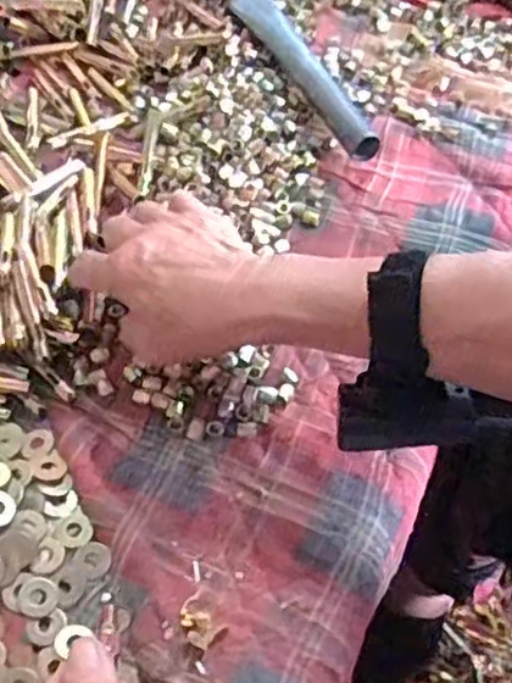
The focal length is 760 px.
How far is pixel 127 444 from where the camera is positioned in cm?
44.0

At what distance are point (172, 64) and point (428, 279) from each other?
37.4 cm

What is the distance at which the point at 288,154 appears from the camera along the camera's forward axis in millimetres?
577

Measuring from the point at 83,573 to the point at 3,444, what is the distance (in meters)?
0.094

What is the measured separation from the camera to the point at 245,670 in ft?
1.207

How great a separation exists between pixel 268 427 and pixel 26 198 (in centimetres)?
23.8

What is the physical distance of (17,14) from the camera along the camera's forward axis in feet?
2.093

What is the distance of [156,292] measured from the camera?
40.3 cm

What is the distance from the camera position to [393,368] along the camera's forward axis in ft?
1.219

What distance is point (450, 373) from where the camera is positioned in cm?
36.4

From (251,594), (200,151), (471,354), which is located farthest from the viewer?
(200,151)

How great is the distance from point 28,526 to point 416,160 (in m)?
0.380

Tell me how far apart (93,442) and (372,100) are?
35.7cm

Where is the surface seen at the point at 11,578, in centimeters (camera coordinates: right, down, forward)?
(-12.3, 12.0, 38.3)

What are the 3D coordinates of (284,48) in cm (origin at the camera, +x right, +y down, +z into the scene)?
(2.3, -23.2, 61.3)

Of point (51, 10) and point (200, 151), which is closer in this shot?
point (200, 151)

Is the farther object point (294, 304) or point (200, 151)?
point (200, 151)

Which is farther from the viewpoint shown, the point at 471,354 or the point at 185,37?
the point at 185,37

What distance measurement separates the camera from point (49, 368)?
0.457 meters

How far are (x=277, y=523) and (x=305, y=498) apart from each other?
21 millimetres

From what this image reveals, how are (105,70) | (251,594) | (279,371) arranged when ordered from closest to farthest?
1. (251,594)
2. (279,371)
3. (105,70)

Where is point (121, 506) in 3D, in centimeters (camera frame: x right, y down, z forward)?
(-7.4, 9.1, 41.6)

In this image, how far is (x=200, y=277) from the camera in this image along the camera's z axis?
1.298ft
